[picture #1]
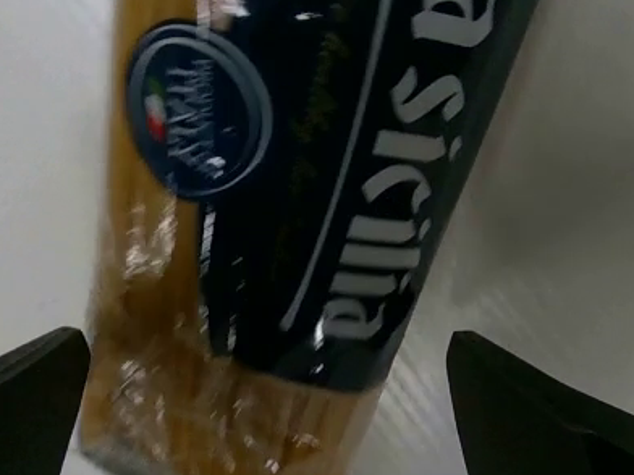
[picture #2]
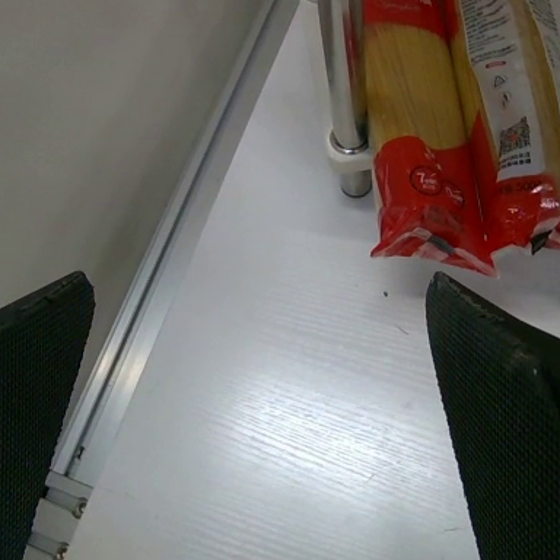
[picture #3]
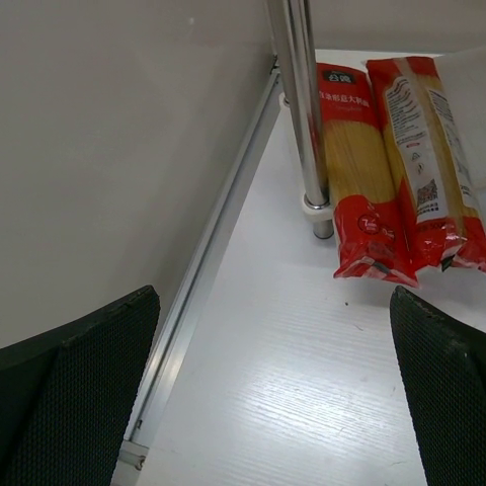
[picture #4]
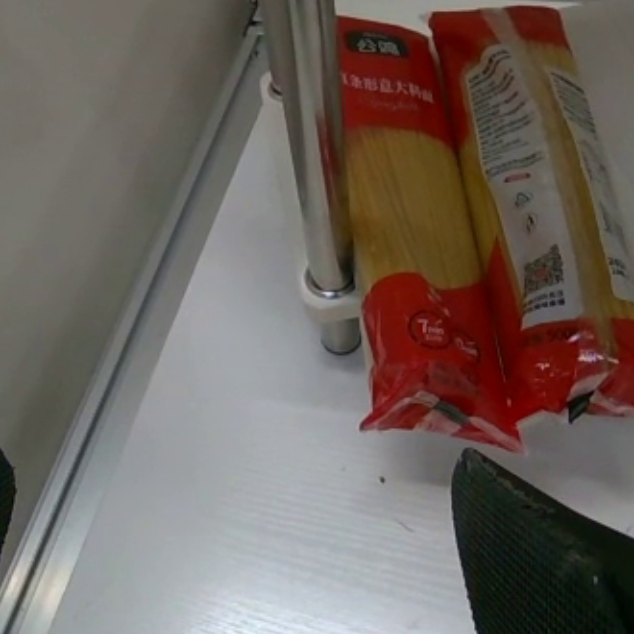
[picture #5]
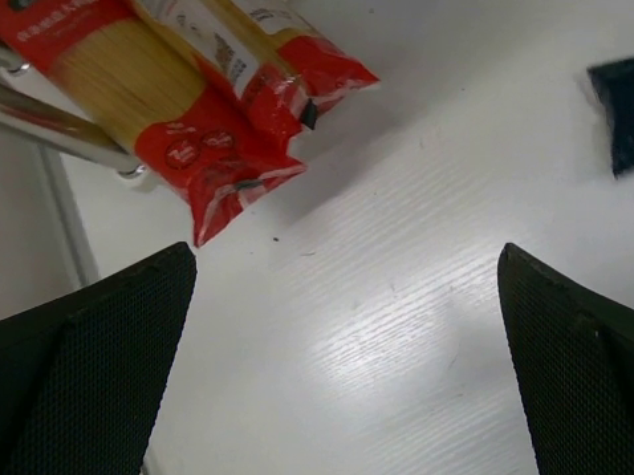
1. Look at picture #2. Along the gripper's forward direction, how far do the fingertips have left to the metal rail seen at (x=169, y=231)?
226 mm
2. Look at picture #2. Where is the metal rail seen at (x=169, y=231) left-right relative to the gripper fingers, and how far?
Left 91 mm
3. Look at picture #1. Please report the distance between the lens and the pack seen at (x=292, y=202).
115 mm
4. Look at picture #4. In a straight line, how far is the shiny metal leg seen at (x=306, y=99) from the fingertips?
196 mm
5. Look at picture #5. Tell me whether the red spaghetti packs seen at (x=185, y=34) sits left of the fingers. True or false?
True
